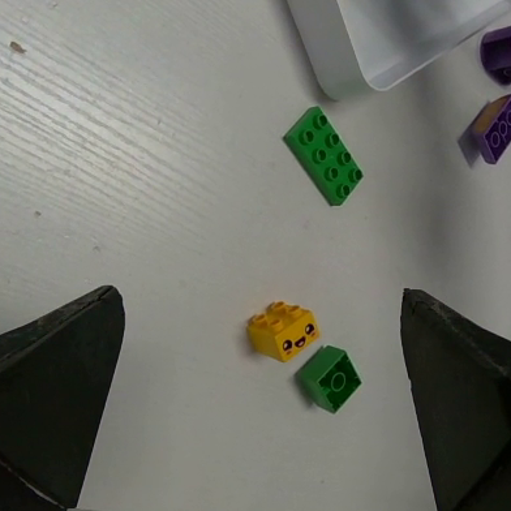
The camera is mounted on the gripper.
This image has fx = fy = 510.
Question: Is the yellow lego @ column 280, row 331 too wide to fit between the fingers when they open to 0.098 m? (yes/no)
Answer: no

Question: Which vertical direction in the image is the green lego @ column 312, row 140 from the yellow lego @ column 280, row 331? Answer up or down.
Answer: up

